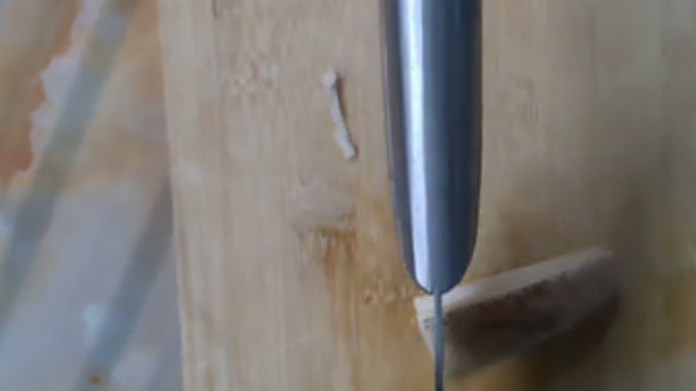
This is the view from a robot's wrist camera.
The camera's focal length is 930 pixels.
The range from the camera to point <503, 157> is 29.3 cm.
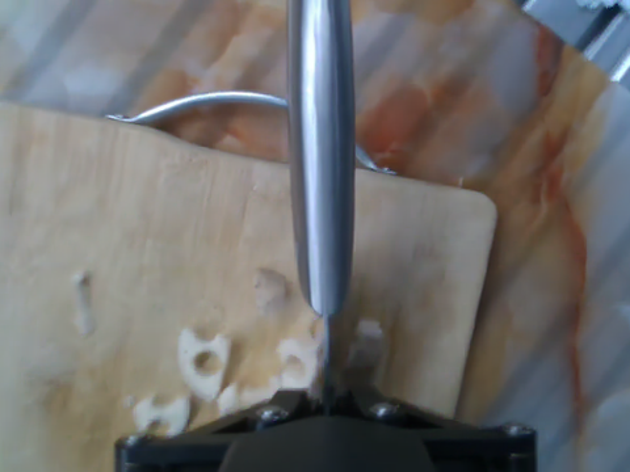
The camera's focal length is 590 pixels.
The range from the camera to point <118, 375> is 27.2 cm.
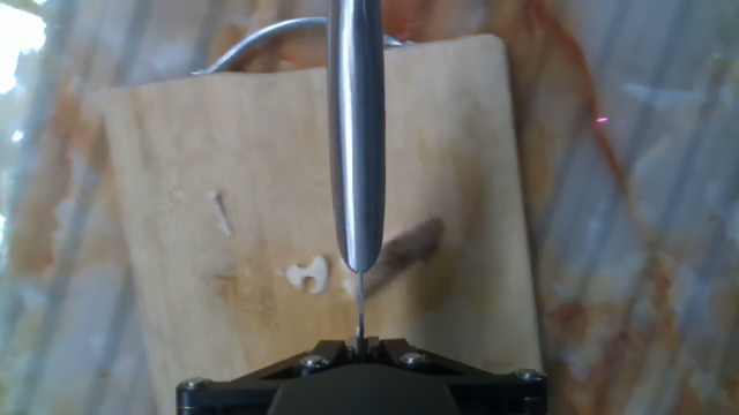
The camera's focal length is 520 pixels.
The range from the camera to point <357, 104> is 14.3 cm.
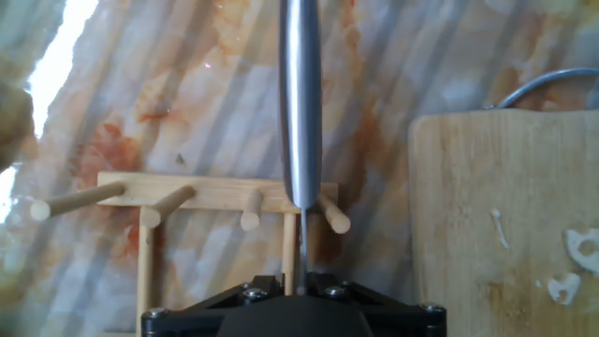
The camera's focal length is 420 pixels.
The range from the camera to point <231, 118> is 28.8 cm.
